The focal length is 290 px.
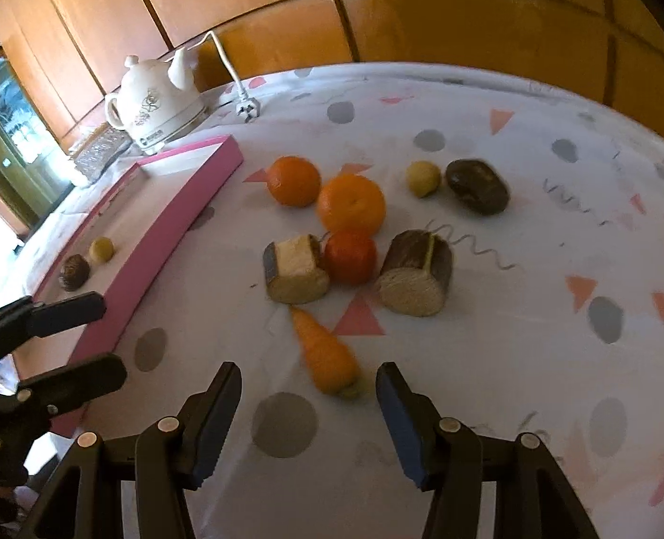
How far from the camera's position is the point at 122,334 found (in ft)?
0.545

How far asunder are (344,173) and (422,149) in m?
0.075

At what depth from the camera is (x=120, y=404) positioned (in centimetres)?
13.3

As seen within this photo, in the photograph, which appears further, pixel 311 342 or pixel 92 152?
pixel 92 152

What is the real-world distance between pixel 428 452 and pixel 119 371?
0.391 feet

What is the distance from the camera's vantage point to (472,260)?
15.5cm

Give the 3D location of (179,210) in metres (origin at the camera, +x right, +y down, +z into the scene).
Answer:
(-0.120, -0.049, 0.206)

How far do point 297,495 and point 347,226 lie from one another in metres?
0.139

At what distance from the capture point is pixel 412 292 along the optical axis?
0.127m

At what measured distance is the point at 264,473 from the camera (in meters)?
0.102

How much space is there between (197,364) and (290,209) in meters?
0.125

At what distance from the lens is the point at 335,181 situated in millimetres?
168

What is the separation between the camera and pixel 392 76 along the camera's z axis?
0.340 m

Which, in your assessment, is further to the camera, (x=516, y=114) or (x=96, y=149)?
(x=96, y=149)

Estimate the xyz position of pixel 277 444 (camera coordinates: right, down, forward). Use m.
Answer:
(-0.023, 0.077, 0.111)

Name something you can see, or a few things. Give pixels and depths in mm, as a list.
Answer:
- red fruit (351, 257): 146 mm
- dark fruit (477, 187): 162 mm
- small yellow fruit (422, 178): 185 mm
- carrot (326, 354): 121 mm
- patterned box (98, 155): 492 mm

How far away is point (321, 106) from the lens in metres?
0.289

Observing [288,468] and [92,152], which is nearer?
[288,468]
